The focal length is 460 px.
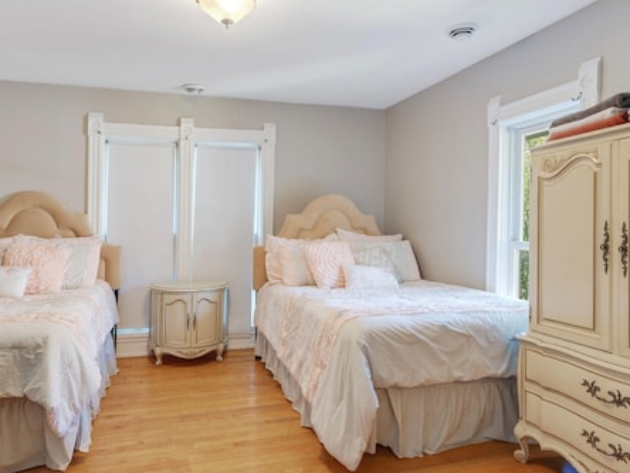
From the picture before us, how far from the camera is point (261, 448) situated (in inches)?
95.5

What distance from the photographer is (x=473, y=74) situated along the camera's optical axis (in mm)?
3390

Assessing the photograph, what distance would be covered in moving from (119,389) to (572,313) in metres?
2.83

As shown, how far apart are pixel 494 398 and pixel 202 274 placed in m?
2.66

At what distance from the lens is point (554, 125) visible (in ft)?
7.49

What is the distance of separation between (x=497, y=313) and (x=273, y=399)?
154cm

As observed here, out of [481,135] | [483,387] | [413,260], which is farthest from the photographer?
[413,260]

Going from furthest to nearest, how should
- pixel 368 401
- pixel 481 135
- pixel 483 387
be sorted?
pixel 481 135 > pixel 483 387 > pixel 368 401

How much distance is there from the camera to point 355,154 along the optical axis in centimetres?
461

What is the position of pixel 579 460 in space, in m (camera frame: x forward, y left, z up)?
(1.98, -1.08, -0.92)

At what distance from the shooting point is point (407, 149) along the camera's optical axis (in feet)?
14.1

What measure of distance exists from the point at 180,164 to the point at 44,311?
6.69 ft

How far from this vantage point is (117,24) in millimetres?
2605

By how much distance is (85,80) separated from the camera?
3626mm

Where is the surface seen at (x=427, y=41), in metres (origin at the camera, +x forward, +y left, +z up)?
(2.92, -0.72, 1.25)

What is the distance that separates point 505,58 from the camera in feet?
10.1

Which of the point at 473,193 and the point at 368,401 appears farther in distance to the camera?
the point at 473,193

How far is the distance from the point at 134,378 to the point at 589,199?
10.3 feet

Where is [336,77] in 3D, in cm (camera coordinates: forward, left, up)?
(361, -17, 127)

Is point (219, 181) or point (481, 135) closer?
point (481, 135)

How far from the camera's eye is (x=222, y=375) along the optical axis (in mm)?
3554

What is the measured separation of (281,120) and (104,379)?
8.85ft
